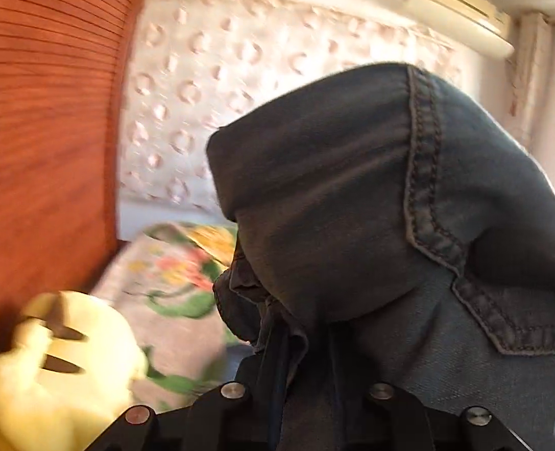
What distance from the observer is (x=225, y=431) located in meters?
0.062

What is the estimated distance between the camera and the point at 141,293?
812mm

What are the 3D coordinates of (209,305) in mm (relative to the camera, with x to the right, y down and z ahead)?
(-194, 218, 850)

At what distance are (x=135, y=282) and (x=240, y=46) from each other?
1.480 meters

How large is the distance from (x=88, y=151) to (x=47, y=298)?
51.2cm

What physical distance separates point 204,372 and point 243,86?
1618 millimetres

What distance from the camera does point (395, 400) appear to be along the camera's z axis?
2.57 inches

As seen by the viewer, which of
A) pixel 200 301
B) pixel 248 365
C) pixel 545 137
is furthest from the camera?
pixel 545 137

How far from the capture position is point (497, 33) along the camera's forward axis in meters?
1.444

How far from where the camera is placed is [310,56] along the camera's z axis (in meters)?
1.720

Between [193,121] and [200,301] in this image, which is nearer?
[200,301]

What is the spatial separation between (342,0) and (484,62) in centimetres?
111.9

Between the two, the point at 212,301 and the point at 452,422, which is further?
the point at 212,301

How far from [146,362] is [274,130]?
0.652m

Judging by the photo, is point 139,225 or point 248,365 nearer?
point 248,365

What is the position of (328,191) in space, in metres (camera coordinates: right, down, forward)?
(0.016, -0.011, 0.099)

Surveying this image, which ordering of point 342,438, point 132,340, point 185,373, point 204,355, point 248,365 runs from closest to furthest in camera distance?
1. point 342,438
2. point 248,365
3. point 132,340
4. point 185,373
5. point 204,355

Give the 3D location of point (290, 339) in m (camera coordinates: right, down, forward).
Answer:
(0.004, 0.039, 0.104)

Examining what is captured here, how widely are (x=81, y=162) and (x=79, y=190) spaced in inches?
3.08

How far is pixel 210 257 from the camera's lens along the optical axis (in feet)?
3.591

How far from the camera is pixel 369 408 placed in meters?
0.067

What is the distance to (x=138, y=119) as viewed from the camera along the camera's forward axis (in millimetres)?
1764

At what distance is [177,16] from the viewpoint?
5.060 ft
